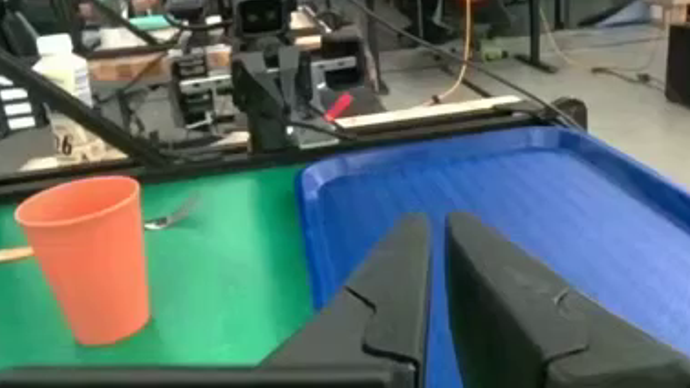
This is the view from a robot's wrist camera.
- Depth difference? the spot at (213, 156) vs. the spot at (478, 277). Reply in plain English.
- From the viewpoint, the spot at (213, 156) is farther than the spot at (478, 277) by approximately 0.702 meters.
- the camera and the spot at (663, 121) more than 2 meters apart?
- yes
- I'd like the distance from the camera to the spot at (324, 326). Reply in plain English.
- The spot at (324, 326) appears at a camera distance of 0.066 meters.
